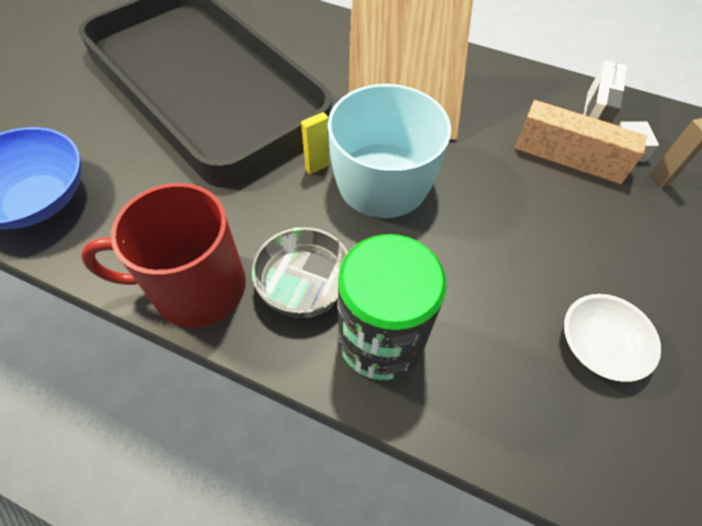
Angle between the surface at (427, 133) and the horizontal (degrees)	85
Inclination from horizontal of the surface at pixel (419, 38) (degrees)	52
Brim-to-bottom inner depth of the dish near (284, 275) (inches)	1.0
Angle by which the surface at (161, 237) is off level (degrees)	90
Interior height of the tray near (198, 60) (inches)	1.1
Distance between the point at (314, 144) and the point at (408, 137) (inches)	4.1
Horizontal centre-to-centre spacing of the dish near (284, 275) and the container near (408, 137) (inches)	5.8
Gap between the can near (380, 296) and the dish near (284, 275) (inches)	0.3
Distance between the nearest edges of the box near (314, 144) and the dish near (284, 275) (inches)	3.5
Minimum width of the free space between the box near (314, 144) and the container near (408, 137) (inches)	0.2
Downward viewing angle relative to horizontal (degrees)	58
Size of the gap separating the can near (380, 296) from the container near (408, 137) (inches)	3.4
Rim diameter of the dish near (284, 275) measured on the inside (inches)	3.3
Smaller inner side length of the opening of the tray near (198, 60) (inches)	6.1
